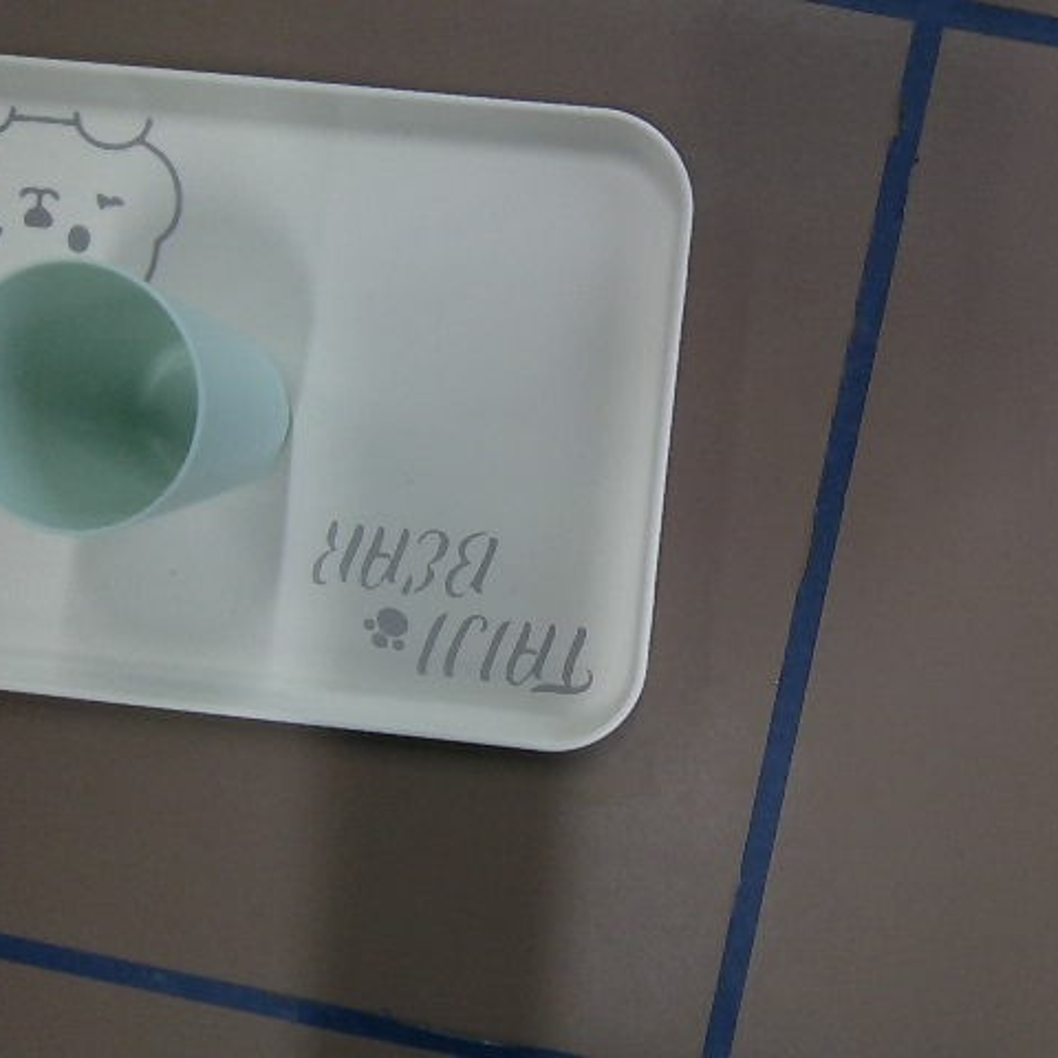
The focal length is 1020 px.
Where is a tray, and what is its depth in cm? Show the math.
Position in the image: (455, 270)
Edge pixels: (281, 719), (337, 87)
Apparent span = √((337 − 281)² + (719 − 87)²) = 634 px
Actual span ≈ 22.5 cm
Distance = focal length × actual span / apparent span = 1020 × 22.5 / 634 = 36.2 cm
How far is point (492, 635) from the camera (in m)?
0.370
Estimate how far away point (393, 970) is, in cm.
38.0
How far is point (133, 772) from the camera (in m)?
0.378
